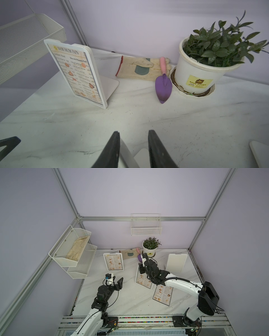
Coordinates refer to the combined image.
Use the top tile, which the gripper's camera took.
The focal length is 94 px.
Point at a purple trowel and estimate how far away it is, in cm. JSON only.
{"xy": [163, 85], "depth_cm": 35.8}
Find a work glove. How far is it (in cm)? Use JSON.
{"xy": [140, 68], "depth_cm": 45.8}
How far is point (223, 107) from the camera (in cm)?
32.0
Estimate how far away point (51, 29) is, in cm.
41.6
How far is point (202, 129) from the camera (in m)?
0.287
